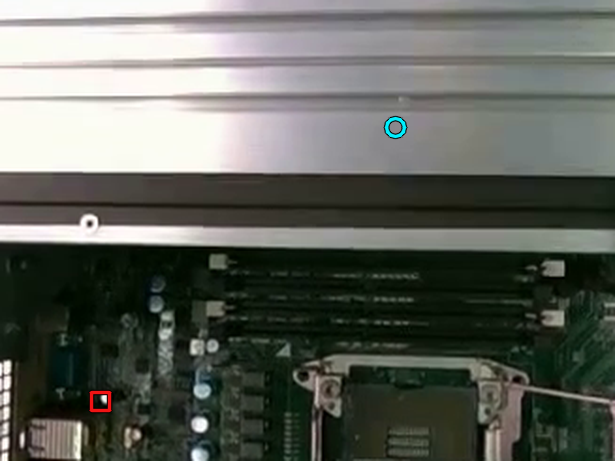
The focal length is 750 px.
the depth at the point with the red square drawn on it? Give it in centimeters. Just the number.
34.5
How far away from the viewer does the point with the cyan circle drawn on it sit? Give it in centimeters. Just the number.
35.2
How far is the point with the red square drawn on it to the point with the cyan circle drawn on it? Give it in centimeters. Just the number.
18.6
